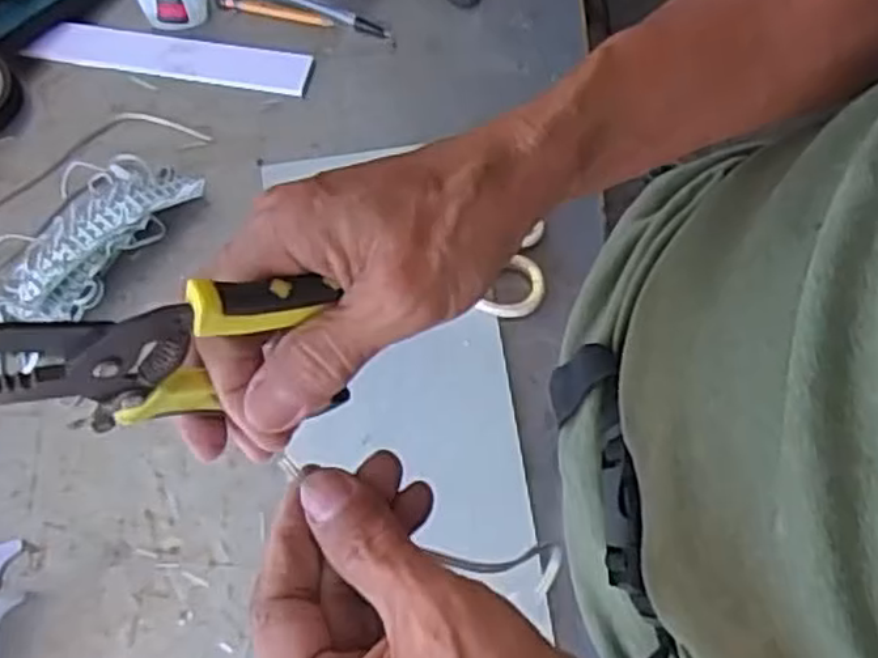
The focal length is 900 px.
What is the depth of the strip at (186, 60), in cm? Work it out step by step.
Edges: (37, 39), (310, 78)
True size ≈ 19.3 cm
Size in the image = √((310 - 37)² + (78 - 39)²) = 276 px
Distance from the camera = focal length × true size / size in the image = 900 × 19.3 / 276 = 62.9 cm
